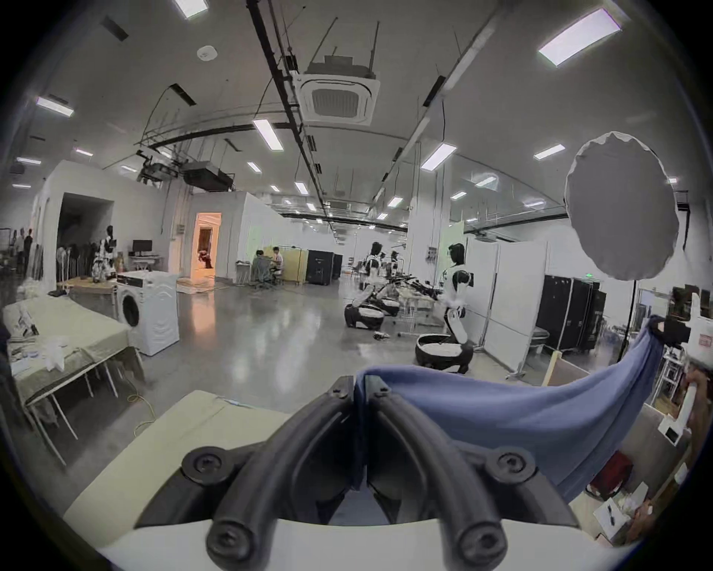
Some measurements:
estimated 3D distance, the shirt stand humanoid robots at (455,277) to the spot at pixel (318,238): 6.9m
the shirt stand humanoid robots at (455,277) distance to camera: 2.2m
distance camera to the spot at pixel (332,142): 6.0m
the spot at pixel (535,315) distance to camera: 2.0m
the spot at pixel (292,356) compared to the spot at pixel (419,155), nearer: The spot at pixel (292,356)
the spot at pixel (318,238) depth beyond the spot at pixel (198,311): 5.1m
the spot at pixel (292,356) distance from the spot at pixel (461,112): 6.1m
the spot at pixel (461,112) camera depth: 3.5m
